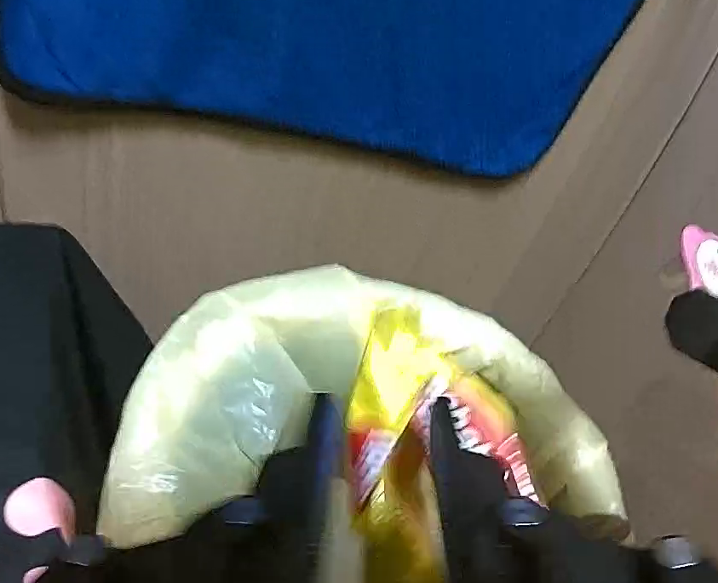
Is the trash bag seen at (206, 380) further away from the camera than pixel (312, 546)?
yes
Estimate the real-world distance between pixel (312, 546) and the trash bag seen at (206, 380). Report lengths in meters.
roughly 0.135 meters
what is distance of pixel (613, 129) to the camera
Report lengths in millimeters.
roughly 361 millimeters
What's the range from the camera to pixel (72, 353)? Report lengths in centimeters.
roughly 21.5 centimeters
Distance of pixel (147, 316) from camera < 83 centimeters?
yes
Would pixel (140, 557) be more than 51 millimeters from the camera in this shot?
yes
